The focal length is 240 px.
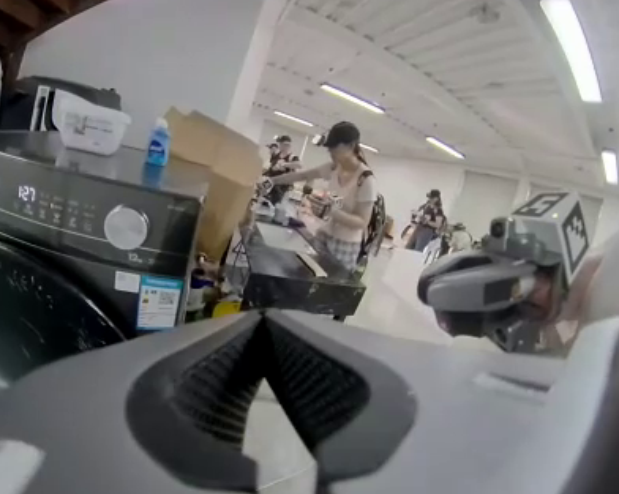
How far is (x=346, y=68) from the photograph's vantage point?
290.4cm

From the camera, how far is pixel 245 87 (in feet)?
5.566

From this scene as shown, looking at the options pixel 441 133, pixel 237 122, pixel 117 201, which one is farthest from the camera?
pixel 441 133

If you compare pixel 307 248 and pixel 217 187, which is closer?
pixel 217 187

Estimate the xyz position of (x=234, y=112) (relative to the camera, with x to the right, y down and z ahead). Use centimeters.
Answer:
(-57.6, -107.8, 164.5)

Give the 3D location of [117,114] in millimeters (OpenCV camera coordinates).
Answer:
(-409, -278, 353)

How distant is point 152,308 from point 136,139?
156.5 centimetres

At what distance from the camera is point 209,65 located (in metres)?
1.282

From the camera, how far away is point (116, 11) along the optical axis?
0.769 meters

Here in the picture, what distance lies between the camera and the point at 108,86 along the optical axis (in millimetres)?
1005

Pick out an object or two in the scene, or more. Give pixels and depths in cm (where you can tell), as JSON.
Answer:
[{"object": "dial", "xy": [127, 226], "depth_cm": 27.1}, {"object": "round door", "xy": [35, 310]}, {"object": "washing machine", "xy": [59, 161], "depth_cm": 22.6}, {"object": "lit display", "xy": [29, 194]}]

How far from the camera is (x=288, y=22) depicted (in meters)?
1.937

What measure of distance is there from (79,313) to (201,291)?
3.562ft

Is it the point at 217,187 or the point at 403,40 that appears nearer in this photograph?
the point at 217,187

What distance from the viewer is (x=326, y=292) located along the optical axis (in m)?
0.978

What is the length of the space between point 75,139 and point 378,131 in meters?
5.493

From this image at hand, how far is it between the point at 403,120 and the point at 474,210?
271.1cm

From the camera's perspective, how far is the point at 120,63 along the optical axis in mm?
979
